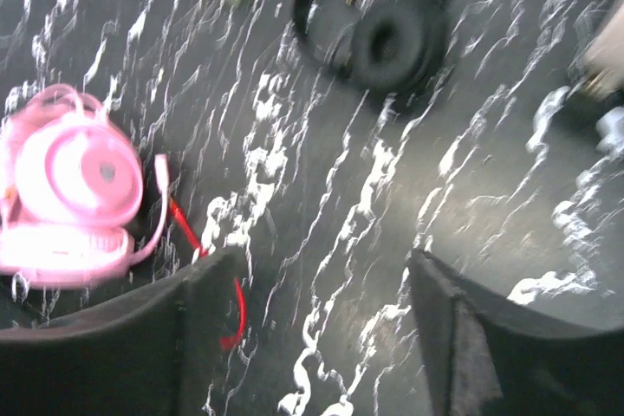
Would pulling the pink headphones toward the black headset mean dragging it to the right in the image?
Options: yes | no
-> yes
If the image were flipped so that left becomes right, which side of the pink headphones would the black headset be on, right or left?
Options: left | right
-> left
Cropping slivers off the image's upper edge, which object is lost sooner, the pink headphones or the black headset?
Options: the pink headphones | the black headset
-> the black headset
